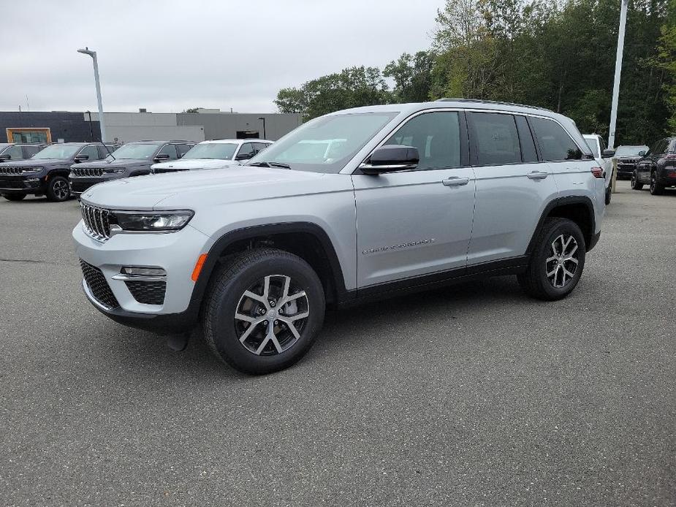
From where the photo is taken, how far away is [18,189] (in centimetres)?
1522

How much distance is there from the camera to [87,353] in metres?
4.02

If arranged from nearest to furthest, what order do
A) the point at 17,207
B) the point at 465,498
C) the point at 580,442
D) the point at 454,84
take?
the point at 465,498 → the point at 580,442 → the point at 17,207 → the point at 454,84

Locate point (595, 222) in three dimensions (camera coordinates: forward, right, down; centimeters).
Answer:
(546, 259, -31)

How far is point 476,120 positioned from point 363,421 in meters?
2.83

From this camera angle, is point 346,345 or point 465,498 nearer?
point 465,498

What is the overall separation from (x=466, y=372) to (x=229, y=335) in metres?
1.59

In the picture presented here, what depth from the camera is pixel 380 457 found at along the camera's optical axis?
2682 mm

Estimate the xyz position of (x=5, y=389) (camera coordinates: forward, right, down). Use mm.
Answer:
(3455, -2121, 865)

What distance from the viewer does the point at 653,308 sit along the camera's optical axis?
5.04 metres

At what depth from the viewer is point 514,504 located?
7.67 ft

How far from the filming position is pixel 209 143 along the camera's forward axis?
13406 millimetres

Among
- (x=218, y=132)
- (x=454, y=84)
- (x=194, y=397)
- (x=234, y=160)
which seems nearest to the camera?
(x=194, y=397)

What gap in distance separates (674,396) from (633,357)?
0.60 m

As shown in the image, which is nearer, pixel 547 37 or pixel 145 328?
pixel 145 328

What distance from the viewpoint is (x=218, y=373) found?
3648 millimetres

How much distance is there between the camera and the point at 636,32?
4372 centimetres

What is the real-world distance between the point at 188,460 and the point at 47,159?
16.0m

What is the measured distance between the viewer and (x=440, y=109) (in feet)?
14.6

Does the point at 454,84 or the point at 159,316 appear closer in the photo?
the point at 159,316

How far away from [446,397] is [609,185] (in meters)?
12.8

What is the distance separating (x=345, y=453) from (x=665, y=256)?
6497mm

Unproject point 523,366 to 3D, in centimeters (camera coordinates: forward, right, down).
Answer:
(375, 128, 78)
